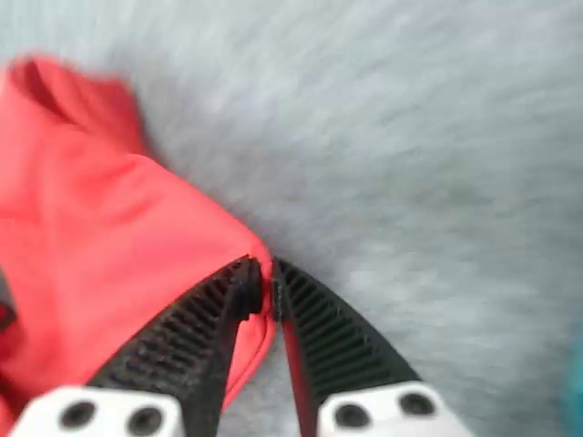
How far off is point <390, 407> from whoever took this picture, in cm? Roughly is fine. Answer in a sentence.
Measured from the camera, point <390, 407> is 8cm away.

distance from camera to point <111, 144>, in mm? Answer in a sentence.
The z-distance from the camera to point <111, 144> is 173mm.

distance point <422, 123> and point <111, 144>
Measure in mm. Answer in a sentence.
Taking depth into account, point <422, 123> and point <111, 144> are 130mm apart.

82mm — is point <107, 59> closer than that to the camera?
No.

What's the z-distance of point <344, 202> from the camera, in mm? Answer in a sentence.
From the viewpoint of this photo, point <344, 202> is 181mm away.

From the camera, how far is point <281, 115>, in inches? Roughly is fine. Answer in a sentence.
Measured from the camera, point <281, 115> is 7in away.

